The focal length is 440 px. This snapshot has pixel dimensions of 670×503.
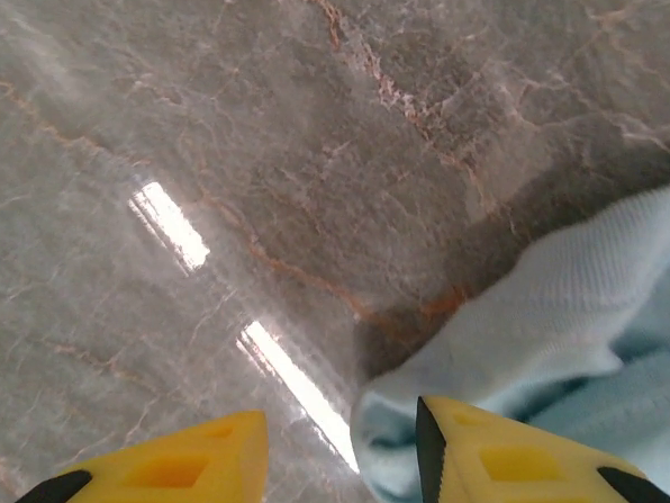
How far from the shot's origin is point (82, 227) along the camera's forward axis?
10.8 centimetres

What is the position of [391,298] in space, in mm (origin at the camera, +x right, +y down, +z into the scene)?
(14, 12, 111)

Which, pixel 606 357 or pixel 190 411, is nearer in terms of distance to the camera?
pixel 606 357

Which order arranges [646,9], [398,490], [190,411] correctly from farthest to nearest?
[190,411] → [398,490] → [646,9]

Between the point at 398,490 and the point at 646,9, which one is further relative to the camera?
the point at 398,490

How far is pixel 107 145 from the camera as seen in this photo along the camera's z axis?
9.9 cm

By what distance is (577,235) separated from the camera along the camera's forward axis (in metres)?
0.09

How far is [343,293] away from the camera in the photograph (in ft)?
0.36

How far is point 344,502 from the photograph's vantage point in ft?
0.46

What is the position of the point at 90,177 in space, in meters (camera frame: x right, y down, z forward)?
(-0.057, -0.017, 0.102)

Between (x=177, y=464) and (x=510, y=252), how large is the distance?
8.2 centimetres

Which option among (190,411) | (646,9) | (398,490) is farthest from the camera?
(190,411)

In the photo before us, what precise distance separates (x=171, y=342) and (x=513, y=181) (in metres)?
0.10

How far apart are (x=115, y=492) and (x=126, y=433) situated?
84mm

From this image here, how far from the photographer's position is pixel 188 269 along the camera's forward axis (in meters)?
0.11

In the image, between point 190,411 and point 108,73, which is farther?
point 190,411

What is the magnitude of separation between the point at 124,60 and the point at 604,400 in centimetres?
12.6

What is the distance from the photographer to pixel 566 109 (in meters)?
0.09

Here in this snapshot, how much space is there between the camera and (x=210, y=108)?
3.75 inches

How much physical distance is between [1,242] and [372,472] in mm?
108

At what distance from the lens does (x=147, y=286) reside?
11.3 cm

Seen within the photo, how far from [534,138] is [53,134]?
106mm

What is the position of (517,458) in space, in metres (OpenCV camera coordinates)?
(0.028, 0.032, 0.067)
